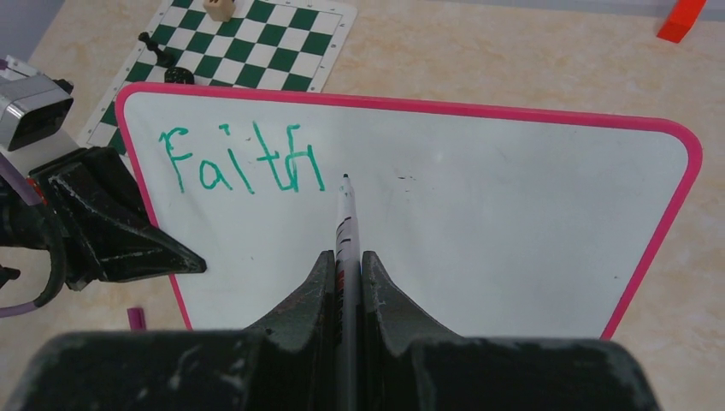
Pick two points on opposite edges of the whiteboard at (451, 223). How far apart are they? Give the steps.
Actual size ~ 34.7 cm
Edge pixels: (146, 204), (663, 237)
Apparent size = sqrt((663 - 146)**2 + (237 - 204)**2) = 518 px
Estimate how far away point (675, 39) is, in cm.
43.0
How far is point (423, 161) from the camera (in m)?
0.22
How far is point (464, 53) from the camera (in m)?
0.48
